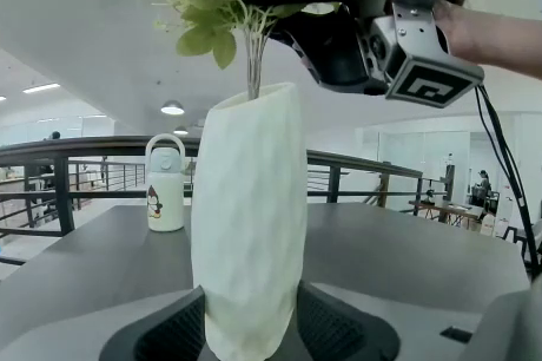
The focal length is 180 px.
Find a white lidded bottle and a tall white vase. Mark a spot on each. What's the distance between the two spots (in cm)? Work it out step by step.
White lidded bottle: pixel (163, 199), depth ≈ 35.2 cm
Tall white vase: pixel (250, 192), depth ≈ 7.4 cm
Difference across the image ≈ 19.2 cm
Depth difference = 35.2 - 7.4 = 27.8 cm
Straight-line distance = √(difference across the image² + depth difference²) = √(19.2² + 27.8²) = 33.8 cm
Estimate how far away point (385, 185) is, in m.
3.14
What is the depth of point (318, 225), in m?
0.48
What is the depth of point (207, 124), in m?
0.08
